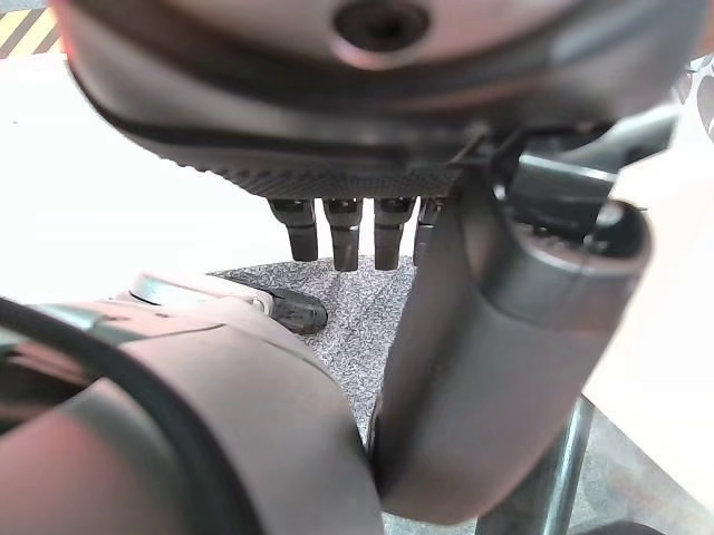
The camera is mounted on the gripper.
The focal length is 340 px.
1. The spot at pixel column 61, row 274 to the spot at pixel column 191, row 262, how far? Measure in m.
Approximately 0.192m.
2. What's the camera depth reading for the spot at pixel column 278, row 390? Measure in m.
It's 0.076m away.
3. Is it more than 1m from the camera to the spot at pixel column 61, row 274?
No
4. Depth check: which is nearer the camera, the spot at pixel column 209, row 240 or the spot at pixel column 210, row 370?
The spot at pixel column 210, row 370 is closest.
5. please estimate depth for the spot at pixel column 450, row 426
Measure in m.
I'd estimate 0.068m.
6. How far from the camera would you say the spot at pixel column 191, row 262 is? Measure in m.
Its depth is about 0.587m.
